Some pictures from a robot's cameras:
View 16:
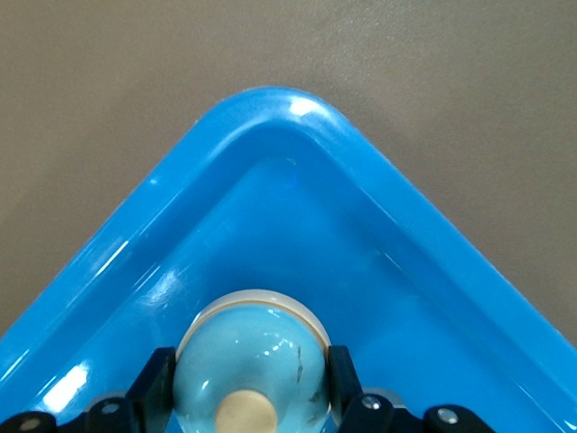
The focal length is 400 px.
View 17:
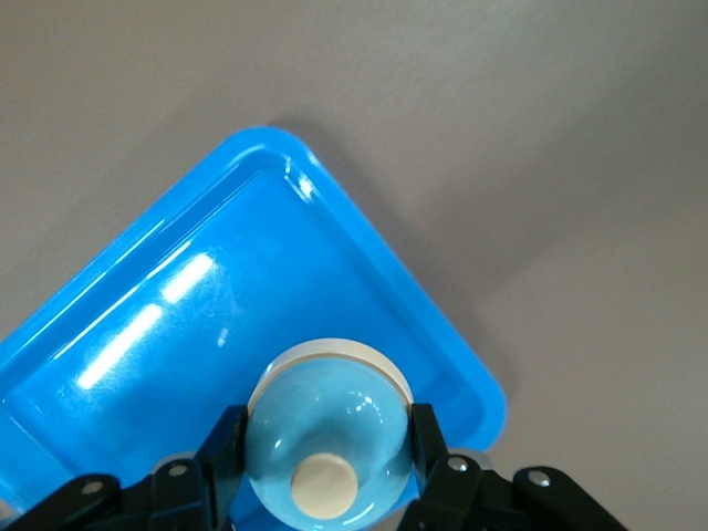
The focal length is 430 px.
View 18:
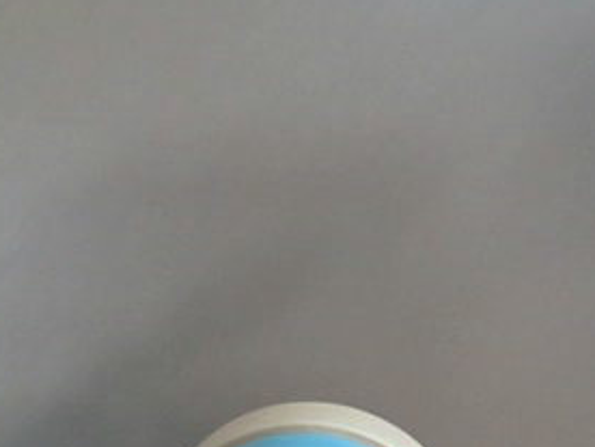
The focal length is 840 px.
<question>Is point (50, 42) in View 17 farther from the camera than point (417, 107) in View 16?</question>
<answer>yes</answer>
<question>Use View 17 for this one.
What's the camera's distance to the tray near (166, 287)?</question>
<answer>0.296m</answer>
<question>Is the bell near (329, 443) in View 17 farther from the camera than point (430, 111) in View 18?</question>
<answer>no</answer>
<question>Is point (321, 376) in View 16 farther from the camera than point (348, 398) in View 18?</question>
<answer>no</answer>
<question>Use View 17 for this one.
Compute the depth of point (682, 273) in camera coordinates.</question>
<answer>0.298m</answer>
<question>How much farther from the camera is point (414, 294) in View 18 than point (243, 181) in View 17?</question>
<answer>0.056m</answer>
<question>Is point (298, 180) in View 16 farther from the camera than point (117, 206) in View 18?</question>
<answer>no</answer>
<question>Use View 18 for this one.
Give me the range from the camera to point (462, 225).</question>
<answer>0.329m</answer>
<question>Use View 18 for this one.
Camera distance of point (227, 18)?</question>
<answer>0.319m</answer>
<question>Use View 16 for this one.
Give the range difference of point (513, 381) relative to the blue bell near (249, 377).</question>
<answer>0.056m</answer>
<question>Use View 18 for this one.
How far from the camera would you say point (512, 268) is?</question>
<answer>0.332m</answer>
